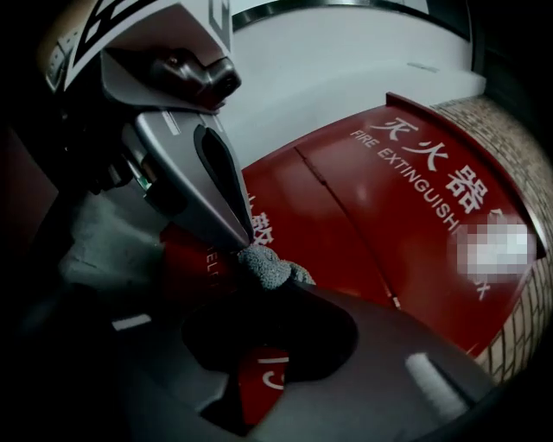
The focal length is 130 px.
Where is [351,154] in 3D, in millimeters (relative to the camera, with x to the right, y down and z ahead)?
(91, -75, 136)

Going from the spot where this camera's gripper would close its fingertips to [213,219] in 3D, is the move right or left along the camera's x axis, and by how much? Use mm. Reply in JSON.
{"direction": "left", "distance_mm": 26}

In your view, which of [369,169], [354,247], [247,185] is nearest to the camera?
[354,247]

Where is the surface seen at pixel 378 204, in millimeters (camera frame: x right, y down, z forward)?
(93, -11, 100)

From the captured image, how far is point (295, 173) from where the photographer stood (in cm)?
16.0

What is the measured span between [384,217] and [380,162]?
6.7 cm

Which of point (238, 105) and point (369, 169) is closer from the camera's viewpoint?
point (369, 169)

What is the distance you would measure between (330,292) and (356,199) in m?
0.085

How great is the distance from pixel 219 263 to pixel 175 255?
0.118 m

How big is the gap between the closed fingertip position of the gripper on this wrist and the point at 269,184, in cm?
11.5

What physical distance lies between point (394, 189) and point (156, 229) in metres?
0.436

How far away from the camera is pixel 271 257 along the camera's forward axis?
0.107 m

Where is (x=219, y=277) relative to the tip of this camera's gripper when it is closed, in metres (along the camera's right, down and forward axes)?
(-0.057, 0.018, 0.030)

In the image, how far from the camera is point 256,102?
364 millimetres

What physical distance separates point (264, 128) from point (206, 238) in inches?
17.87

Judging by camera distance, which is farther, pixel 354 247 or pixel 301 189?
pixel 301 189

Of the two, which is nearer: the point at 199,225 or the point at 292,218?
the point at 199,225

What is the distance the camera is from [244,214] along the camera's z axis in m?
0.098

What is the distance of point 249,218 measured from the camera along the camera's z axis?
0.338 feet

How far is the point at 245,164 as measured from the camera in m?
0.459

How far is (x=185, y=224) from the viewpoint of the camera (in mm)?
65

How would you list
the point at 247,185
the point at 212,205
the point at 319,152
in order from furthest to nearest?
the point at 247,185 → the point at 319,152 → the point at 212,205

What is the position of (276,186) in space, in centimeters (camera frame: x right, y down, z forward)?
(0.1, -3.8, 16.4)

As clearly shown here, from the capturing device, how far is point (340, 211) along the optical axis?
114 millimetres

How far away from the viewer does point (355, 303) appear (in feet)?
0.180

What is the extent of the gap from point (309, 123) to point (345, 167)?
0.381 m

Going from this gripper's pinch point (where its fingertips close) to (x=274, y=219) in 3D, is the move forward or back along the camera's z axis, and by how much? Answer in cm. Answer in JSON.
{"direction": "forward", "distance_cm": 3.5}
